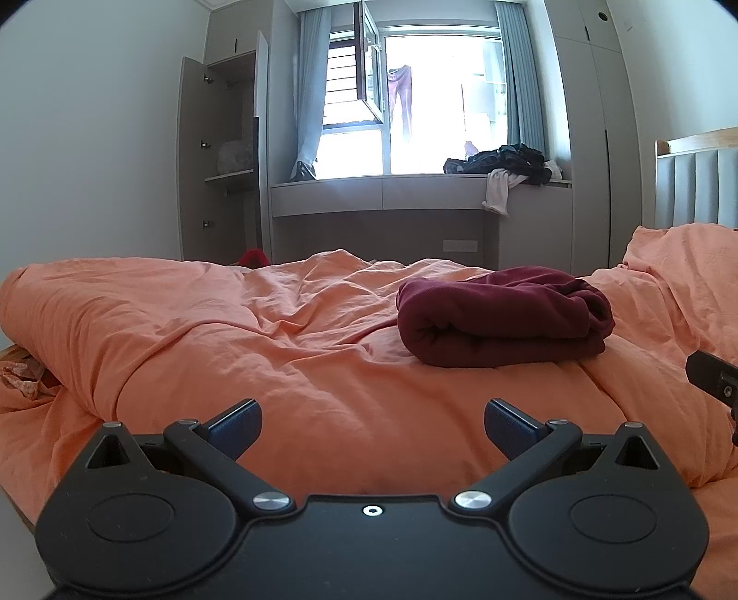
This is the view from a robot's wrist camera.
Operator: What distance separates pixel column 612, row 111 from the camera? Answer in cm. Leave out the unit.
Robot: 145.9
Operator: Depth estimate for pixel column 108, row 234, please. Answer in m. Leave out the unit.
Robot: 1.291
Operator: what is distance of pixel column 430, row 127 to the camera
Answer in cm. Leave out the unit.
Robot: 242.8
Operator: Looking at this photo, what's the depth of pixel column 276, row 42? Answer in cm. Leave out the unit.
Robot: 170.9
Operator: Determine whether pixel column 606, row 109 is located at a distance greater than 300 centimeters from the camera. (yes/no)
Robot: no
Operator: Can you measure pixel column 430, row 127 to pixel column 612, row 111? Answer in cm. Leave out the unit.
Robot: 142.9
